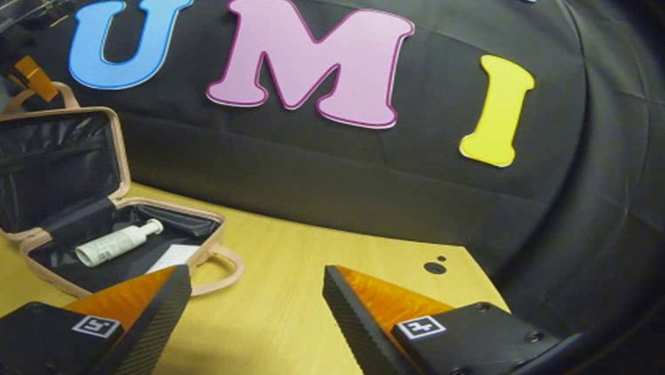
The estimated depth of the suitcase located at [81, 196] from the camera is 346 mm.
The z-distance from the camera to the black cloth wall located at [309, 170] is 602 mm.
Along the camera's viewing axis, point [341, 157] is 589 mm out.
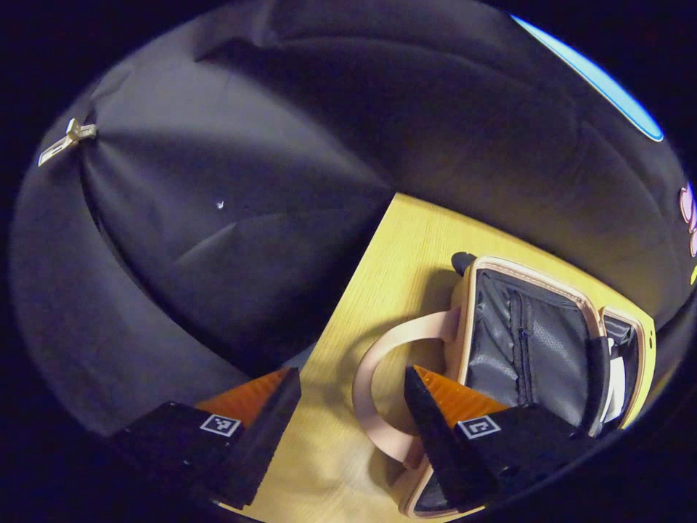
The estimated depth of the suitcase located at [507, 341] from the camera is 175 mm.
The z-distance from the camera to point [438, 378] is 116 mm.
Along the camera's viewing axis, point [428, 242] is 319 mm out.
